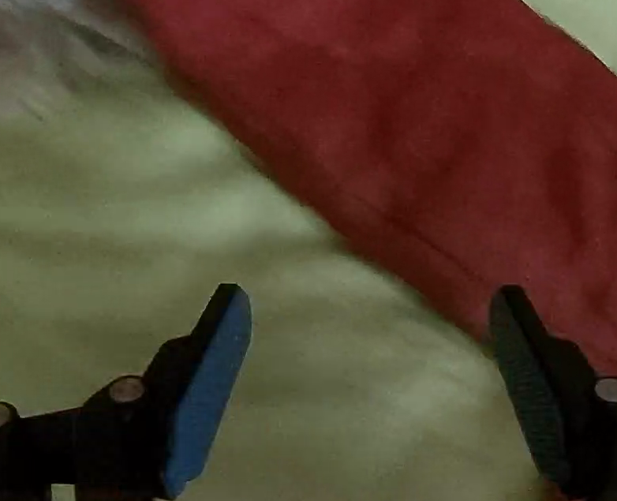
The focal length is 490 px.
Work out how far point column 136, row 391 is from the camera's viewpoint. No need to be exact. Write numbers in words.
Eight centimetres.
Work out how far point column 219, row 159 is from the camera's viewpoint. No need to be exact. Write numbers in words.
Twenty centimetres.
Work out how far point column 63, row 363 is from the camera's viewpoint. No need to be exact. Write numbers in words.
Sixteen centimetres.
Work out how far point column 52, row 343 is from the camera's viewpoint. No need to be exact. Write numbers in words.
Sixteen centimetres.
